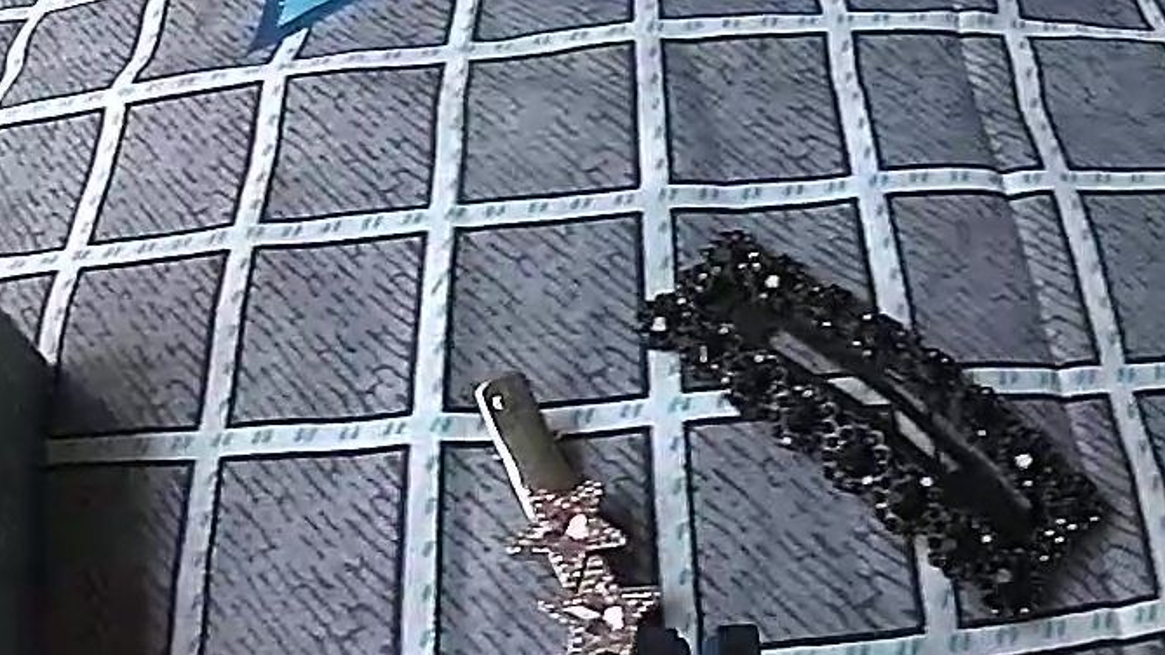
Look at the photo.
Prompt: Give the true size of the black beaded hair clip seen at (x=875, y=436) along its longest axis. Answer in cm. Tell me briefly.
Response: Estimated 7.9 cm.

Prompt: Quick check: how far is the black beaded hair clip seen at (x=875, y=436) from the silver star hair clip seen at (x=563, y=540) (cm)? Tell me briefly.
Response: Roughly 5.1 cm in a straight line.

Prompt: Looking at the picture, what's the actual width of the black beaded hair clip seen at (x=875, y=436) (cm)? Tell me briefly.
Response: Something like 2.9 cm.

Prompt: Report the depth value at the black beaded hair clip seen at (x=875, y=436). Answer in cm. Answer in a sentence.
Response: The camera is 16.6 cm from the black beaded hair clip seen at (x=875, y=436).

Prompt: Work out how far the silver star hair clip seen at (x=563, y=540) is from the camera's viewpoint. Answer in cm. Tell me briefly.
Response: Close to 15.2 cm.

